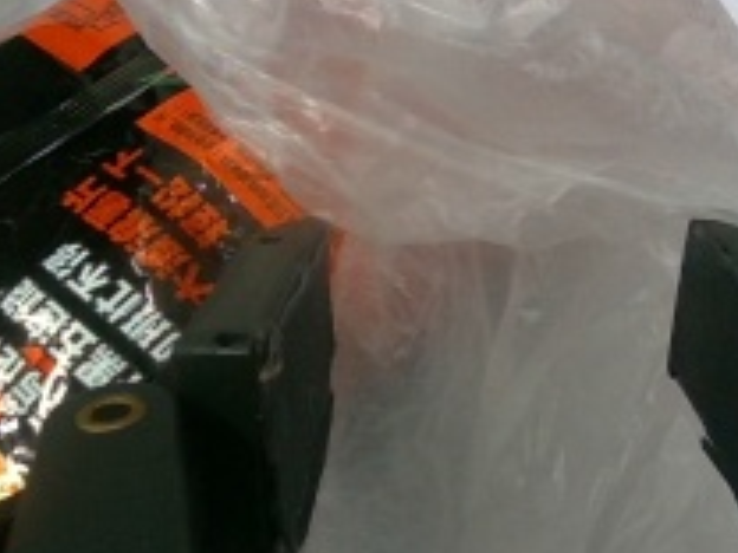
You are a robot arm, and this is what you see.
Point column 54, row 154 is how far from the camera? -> about 13.9 centimetres
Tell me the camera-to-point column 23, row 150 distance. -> about 14.0 centimetres
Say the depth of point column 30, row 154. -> about 13.9 centimetres
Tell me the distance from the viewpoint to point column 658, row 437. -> about 17.4 centimetres
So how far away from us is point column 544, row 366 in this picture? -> about 17.9 centimetres
